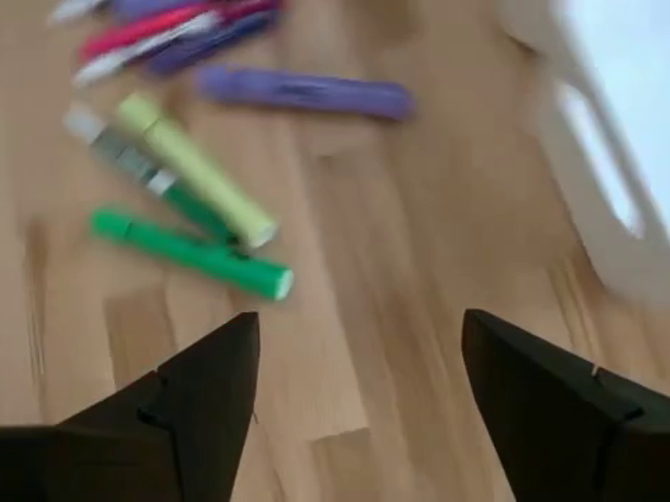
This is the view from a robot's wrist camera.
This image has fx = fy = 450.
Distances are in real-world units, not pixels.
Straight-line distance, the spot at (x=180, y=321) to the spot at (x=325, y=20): nineteen centimetres.
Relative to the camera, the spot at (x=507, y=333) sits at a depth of nine centimetres.
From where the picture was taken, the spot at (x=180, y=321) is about twenty-four centimetres away.
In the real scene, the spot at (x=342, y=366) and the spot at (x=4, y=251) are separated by twenty-two centimetres, point to point.
